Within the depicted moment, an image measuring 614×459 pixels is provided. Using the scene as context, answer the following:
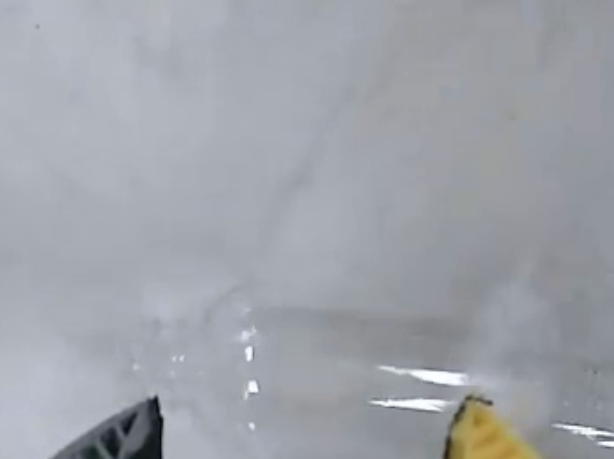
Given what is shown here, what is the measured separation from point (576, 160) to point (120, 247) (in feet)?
0.35

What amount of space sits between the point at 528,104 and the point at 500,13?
0.02 meters

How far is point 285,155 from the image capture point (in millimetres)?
185

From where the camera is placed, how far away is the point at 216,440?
0.19m

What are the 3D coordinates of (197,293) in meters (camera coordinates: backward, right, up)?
(-0.185, -0.026, -0.015)

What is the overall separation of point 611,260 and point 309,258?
0.07m

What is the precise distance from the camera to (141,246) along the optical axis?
18.2cm

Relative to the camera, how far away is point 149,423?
4.72 inches

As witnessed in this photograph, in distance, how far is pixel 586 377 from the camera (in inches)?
7.87

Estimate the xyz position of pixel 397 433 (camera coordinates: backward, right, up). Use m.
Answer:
(-0.195, 0.022, -0.050)

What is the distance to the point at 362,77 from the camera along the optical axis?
186 mm

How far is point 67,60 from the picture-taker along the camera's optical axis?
6.95 inches

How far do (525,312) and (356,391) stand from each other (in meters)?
0.04

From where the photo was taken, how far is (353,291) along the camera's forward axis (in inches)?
7.49
